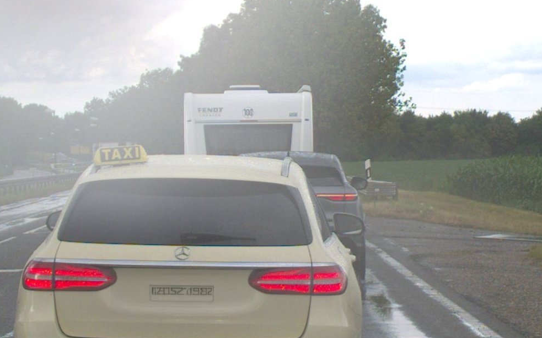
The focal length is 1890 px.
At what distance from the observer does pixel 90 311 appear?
9.17 metres

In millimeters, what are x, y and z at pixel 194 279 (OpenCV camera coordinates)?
(-373, 537, 9215)

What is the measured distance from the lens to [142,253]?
9167 mm

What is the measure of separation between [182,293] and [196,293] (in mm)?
76

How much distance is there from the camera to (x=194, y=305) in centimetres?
921

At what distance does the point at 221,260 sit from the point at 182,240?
0.21 m

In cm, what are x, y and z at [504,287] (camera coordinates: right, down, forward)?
(272, 137, 2201)

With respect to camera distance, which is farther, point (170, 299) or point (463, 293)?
point (463, 293)

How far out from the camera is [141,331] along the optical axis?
9155mm

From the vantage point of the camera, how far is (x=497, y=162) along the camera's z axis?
7910cm

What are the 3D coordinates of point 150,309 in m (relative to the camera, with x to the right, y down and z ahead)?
(-0.58, 0.68, 9.16)

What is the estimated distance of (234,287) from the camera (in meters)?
9.17

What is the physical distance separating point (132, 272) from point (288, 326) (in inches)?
31.7

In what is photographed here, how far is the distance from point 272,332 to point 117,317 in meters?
0.75

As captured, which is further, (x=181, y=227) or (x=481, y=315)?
(x=481, y=315)

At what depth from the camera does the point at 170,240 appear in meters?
9.22

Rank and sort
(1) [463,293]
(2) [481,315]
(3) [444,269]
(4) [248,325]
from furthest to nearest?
1. (3) [444,269]
2. (1) [463,293]
3. (2) [481,315]
4. (4) [248,325]

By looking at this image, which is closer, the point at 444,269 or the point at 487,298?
the point at 487,298

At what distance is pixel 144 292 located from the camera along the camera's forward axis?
924cm

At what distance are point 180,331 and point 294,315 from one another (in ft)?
1.84

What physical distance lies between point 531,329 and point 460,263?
9280 mm

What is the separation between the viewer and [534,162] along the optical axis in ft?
237

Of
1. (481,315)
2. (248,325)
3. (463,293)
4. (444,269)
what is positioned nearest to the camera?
(248,325)
